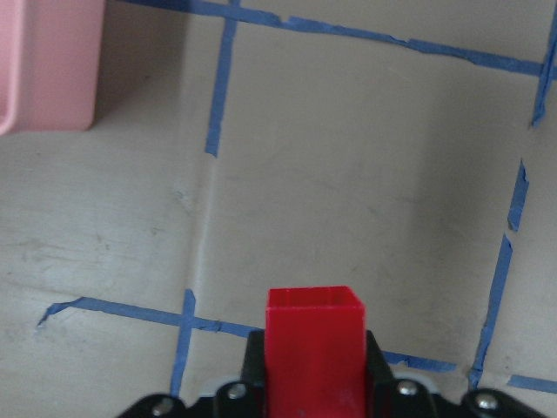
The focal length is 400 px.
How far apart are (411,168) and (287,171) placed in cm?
10.1

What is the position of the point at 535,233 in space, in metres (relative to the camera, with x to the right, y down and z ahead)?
(0.210, 0.020, 0.333)

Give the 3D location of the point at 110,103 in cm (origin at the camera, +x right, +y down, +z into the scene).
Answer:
(-14.0, -8.7, 33.4)

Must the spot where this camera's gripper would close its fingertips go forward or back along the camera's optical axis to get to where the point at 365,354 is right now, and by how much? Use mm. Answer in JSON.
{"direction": "back", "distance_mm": 26}

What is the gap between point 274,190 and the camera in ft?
1.106

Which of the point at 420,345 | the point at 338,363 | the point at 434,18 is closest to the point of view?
the point at 338,363

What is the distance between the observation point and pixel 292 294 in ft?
0.488

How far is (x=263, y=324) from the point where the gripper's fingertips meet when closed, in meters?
0.195

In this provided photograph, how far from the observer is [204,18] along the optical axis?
0.325 meters

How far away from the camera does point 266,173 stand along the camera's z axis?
0.336 meters

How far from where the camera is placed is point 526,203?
0.330 meters

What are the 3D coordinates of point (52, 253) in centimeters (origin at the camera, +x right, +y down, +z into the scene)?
(-19.7, 3.9, 34.9)

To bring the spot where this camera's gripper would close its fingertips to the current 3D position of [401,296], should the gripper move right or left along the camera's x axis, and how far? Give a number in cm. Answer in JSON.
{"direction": "right", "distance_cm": 9.1}

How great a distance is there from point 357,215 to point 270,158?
0.086m

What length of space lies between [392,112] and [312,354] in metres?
0.245

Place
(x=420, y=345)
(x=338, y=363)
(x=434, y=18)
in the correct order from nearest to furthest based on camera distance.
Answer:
(x=338, y=363) < (x=434, y=18) < (x=420, y=345)

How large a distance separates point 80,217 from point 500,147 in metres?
0.354

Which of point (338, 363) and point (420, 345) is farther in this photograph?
point (420, 345)

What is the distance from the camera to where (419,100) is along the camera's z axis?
1.069 feet

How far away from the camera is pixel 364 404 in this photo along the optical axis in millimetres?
133

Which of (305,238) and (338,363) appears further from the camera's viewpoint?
(305,238)

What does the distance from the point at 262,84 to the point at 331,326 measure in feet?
0.794

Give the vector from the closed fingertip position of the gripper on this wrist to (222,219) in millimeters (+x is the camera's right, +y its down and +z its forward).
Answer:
(-61, -49, 181)

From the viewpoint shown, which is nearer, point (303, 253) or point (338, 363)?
point (338, 363)

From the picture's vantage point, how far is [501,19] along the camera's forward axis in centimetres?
31.8

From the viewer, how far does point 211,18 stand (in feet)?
1.067

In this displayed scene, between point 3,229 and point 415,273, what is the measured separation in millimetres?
354
